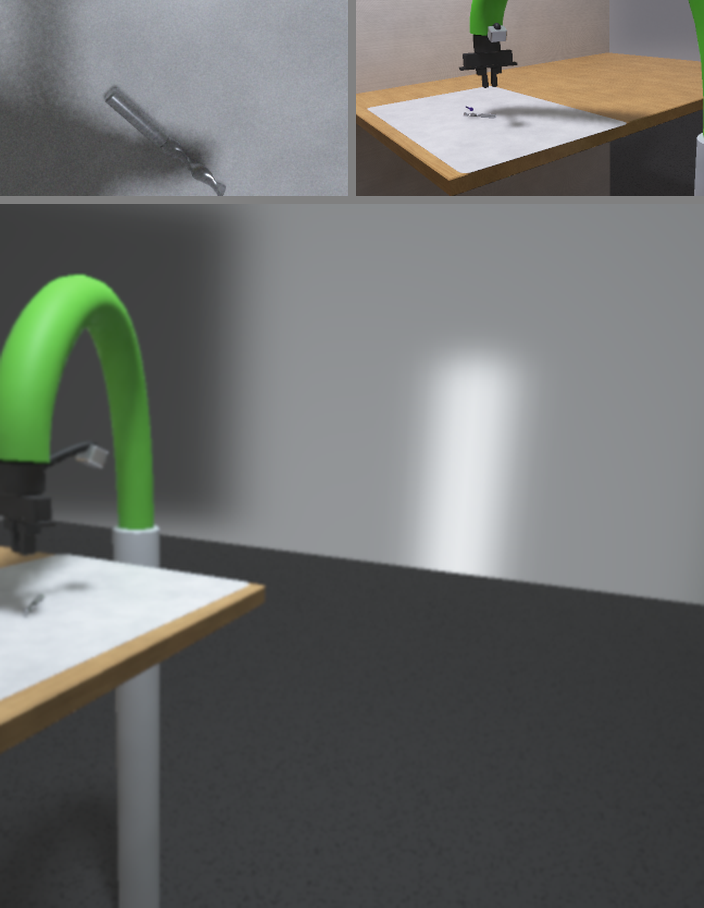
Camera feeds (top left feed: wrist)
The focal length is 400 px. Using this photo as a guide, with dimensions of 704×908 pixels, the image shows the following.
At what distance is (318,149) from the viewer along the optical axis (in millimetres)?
216

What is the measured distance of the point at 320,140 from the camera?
0.701 feet

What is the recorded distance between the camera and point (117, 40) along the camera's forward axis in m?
0.18

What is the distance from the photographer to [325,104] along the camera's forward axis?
0.21m

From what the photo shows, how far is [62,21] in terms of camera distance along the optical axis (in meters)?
0.17

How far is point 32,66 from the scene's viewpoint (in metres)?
0.18
